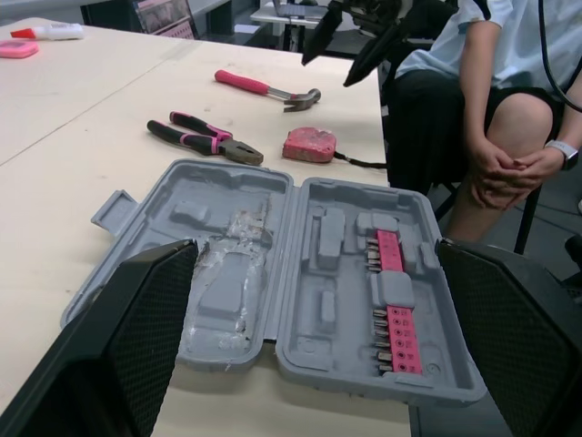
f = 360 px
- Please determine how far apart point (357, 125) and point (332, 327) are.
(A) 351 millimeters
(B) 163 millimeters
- A
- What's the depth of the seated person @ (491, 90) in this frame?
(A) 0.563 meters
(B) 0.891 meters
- B
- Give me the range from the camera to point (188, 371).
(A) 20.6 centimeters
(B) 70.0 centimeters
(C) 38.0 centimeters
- A
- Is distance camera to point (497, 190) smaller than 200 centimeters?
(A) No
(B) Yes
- B
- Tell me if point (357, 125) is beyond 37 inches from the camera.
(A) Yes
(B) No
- B
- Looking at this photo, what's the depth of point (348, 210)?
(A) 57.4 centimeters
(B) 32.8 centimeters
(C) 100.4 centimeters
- B
